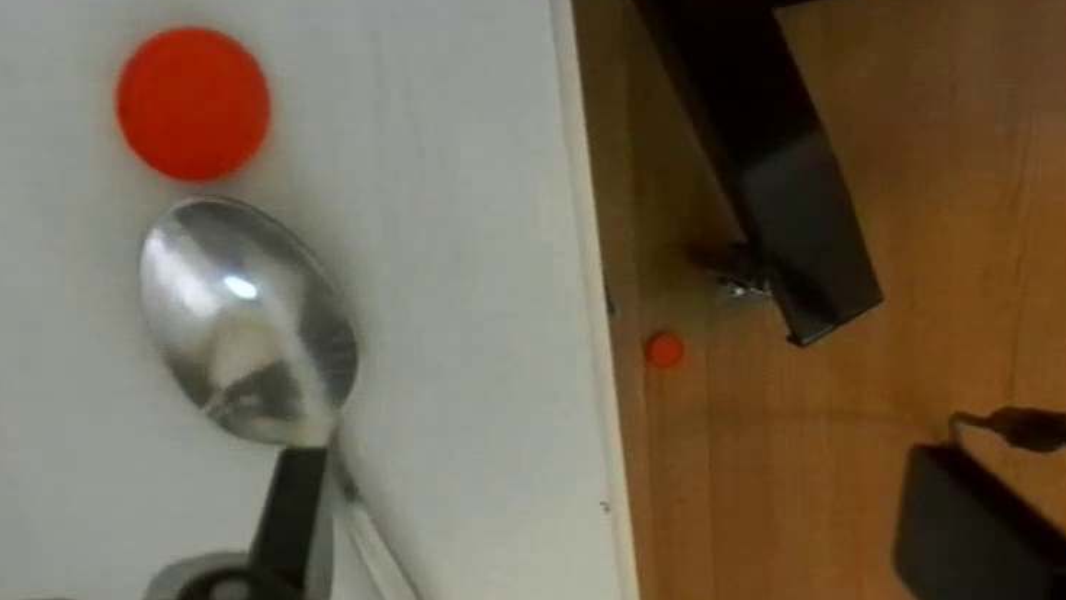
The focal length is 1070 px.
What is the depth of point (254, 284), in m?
0.22
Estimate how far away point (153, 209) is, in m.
0.23
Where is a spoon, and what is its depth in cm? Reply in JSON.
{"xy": [243, 302], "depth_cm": 22.0}
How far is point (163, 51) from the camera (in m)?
0.23
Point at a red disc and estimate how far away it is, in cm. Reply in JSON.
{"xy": [190, 84], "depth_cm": 22.9}
